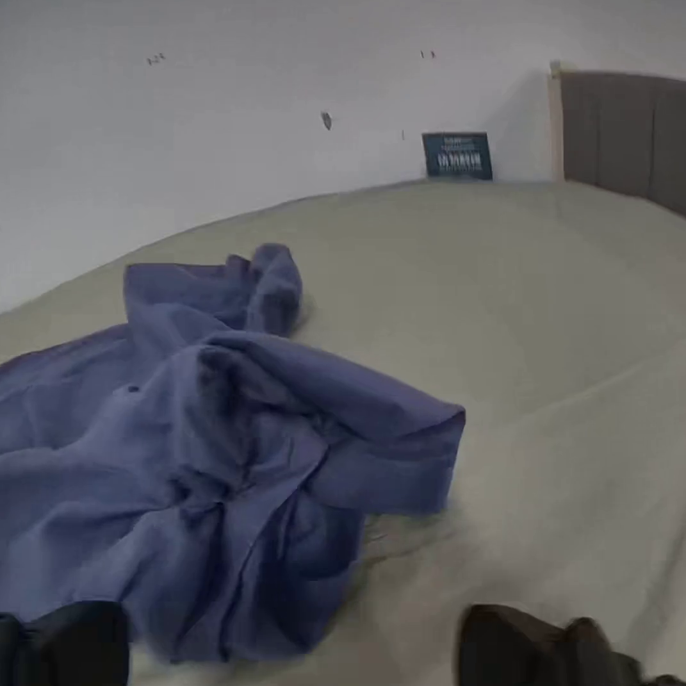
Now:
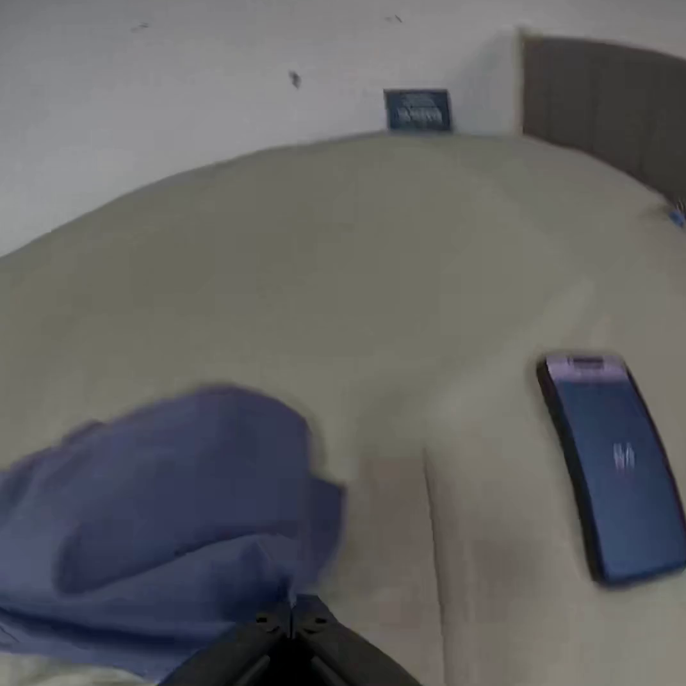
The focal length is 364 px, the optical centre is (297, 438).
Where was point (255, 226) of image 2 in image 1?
[327, 295]
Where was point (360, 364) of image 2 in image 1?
[581, 566]
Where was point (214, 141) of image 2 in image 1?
[239, 190]
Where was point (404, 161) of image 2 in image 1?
[476, 213]
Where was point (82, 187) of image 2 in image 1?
[92, 239]
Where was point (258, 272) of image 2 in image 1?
hidden
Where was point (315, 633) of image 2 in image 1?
on the gripper
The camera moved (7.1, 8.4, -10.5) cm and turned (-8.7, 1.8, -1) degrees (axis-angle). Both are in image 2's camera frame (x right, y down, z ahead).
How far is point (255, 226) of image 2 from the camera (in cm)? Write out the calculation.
Same point in image 1: (327, 295)
Lens distortion: too large to triangulate
Estimated depth ≈ 39.3 cm
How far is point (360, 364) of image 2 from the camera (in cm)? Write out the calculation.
Same point in image 1: (581, 566)
Lens distortion: too large to triangulate
Estimated depth ≈ 23.0 cm
